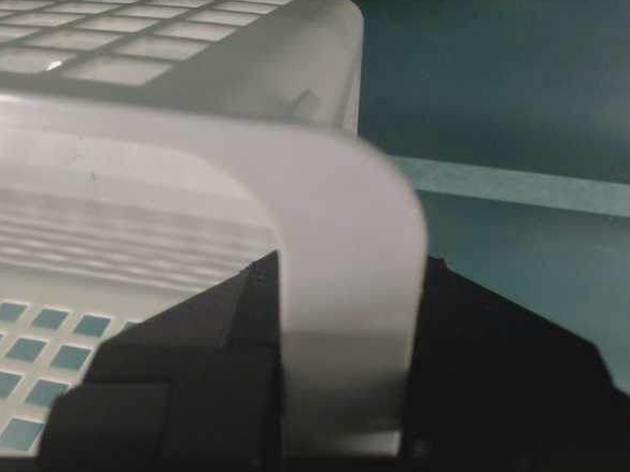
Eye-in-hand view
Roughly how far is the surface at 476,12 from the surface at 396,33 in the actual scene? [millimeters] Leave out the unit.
24
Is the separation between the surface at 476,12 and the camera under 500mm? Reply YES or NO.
YES
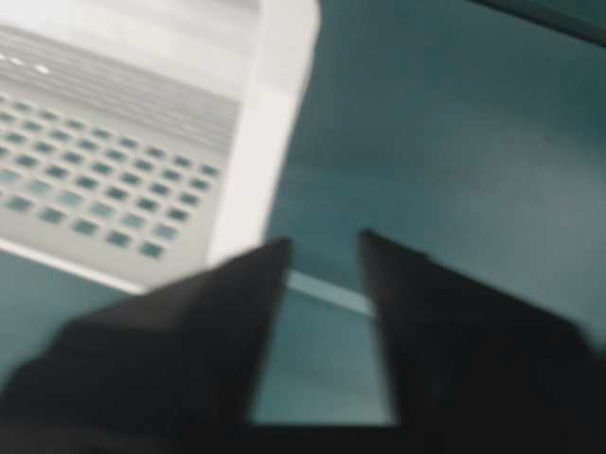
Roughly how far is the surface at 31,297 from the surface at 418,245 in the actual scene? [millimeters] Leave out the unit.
266
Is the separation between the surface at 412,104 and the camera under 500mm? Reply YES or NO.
YES
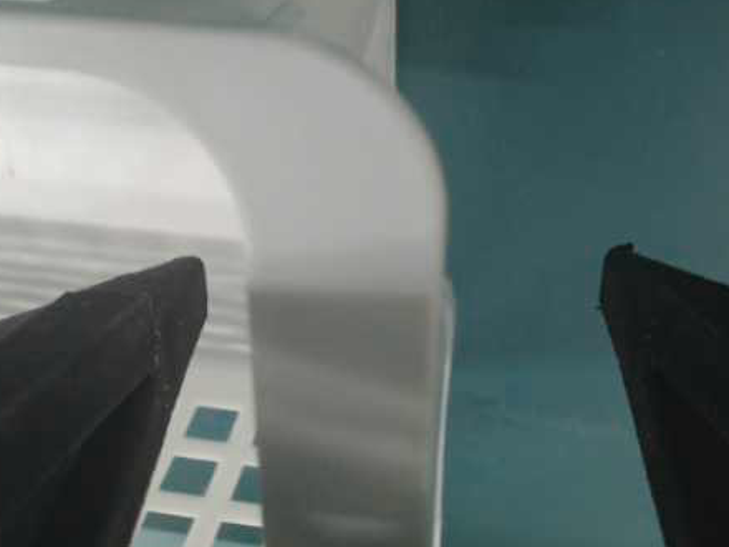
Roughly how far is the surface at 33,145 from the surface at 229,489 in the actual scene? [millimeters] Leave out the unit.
84
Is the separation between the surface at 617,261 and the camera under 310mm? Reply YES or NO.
YES
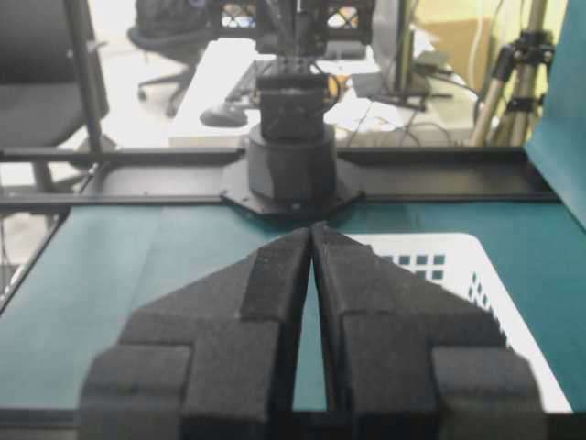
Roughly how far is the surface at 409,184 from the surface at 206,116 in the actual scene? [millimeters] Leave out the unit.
473
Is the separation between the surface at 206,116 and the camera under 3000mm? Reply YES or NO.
YES
